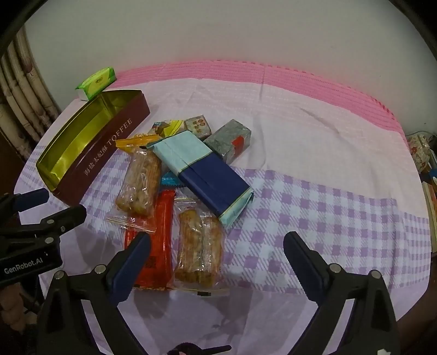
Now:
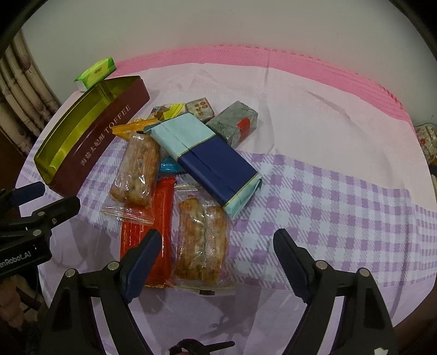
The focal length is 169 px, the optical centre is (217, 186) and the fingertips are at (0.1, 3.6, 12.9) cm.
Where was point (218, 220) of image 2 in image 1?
[214, 229]
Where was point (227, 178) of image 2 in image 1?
[222, 192]
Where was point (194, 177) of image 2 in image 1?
[193, 190]
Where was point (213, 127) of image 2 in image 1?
[210, 144]
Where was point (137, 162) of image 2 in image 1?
[140, 175]
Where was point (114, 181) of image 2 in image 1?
[120, 192]
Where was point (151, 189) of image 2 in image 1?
[153, 201]
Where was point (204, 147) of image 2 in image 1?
[201, 163]
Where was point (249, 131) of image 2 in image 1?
[242, 148]
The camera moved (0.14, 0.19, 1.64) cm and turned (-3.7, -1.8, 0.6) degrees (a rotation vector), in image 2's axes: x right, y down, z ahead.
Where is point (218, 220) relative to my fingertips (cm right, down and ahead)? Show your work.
Match in image 1: (214, 229)
Lens distortion: small
Without the rotation = (214, 229) rotated by (3.7, 1.8, -0.6) degrees = (220, 218)
Parallax in x = 220 - 218 = 2 px, too small to triangulate
Depth by eye ≈ 13.7 cm
Right of the camera = (x - centre x) * depth / focal length = (218 - 217) * 13.7 / 169 = 0.1 cm
Down from the camera = (y - centre y) * depth / focal length = (220 - 186) * 13.7 / 169 = 2.8 cm
Offset = (right, down, depth) - fingertips = (0.1, 2.8, 13.7) - (0.1, 3.6, 12.9) = (0.0, -0.8, 0.8) cm
Between the fingers? maybe
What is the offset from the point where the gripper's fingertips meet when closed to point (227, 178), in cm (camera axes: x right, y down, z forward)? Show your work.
Match in image 1: (222, 192)
Lens distortion: small
Without the rotation = (222, 192) rotated by (3.7, 1.8, -0.6) degrees = (227, 181)
Parallax in y = 181 - 178 = 3 px, too small to triangulate
Depth by eye ≈ 13.9 cm
Right of the camera = (x - centre x) * depth / focal length = (227 - 217) * 13.9 / 169 = 0.8 cm
Down from the camera = (y - centre y) * depth / focal length = (178 - 186) * 13.9 / 169 = -0.7 cm
Offset = (right, down, depth) - fingertips = (0.8, -0.7, 13.9) - (0.1, 3.6, 12.9) = (0.7, -4.3, 1.0) cm
Between the fingers? no
